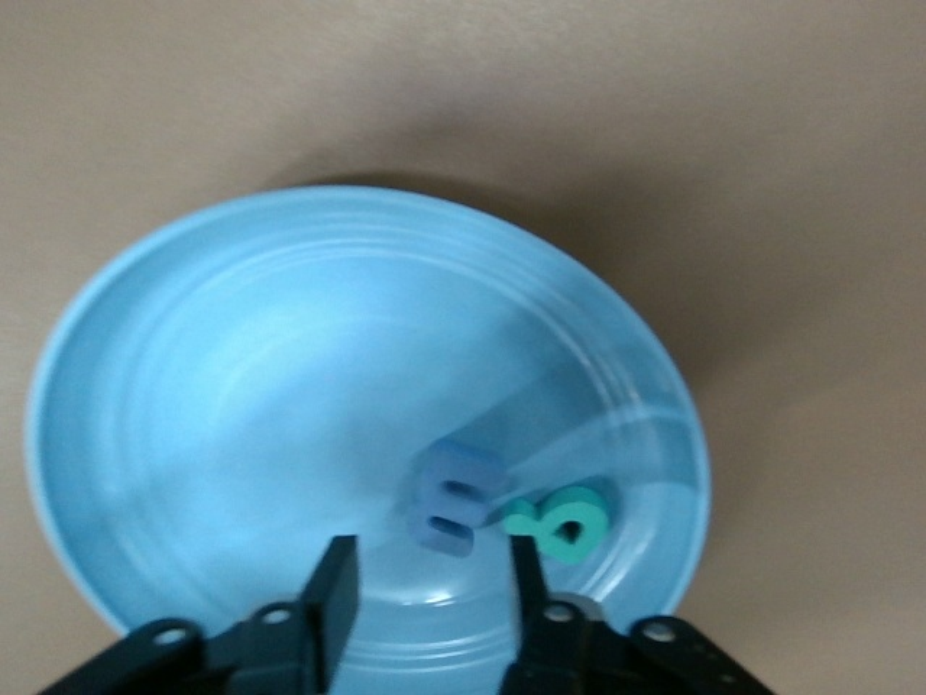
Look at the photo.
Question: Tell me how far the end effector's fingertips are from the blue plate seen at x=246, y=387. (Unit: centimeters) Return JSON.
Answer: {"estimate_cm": 7.6}

